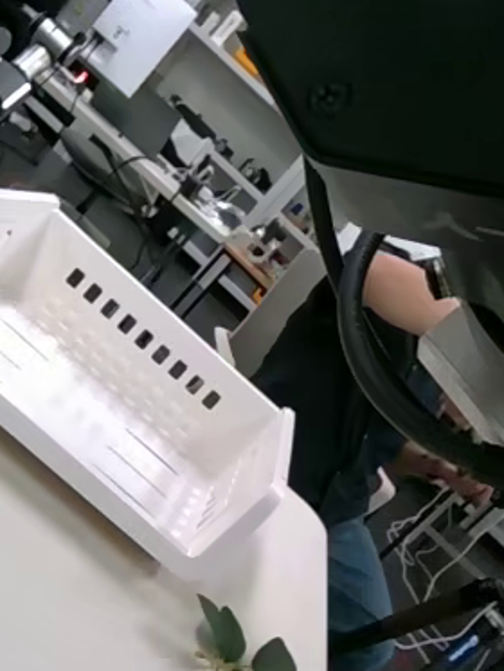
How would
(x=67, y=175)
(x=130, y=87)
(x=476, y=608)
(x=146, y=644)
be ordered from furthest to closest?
(x=67, y=175), (x=130, y=87), (x=476, y=608), (x=146, y=644)

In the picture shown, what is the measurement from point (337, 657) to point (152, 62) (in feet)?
7.66

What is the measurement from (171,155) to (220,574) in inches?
120.68

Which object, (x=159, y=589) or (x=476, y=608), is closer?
(x=159, y=589)

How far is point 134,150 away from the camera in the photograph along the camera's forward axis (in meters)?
2.80

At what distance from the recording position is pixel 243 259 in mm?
2819

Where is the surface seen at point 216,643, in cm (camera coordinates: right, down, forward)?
(-2.7, 23.7, 53.0)

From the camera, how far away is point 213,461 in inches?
30.71

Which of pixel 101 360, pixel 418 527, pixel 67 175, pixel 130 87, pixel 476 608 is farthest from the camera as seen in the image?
pixel 67 175

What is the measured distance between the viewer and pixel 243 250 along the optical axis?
9.376ft

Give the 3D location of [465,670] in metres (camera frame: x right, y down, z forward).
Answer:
(0.330, 0.518, 1.052)

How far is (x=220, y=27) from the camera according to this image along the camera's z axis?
566.3 centimetres

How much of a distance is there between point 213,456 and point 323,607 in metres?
0.20

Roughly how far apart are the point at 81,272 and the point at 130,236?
11.802 feet

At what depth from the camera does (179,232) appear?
13.620 feet

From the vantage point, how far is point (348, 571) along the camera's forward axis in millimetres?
1365

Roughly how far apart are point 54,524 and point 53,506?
20 millimetres

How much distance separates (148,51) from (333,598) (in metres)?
2.26

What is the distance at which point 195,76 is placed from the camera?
18.810 feet

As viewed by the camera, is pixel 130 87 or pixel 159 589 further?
pixel 130 87

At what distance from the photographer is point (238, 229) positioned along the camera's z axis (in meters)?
2.97

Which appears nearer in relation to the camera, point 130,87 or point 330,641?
point 330,641

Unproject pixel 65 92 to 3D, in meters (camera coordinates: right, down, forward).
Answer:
(-0.709, -0.927, 2.756)
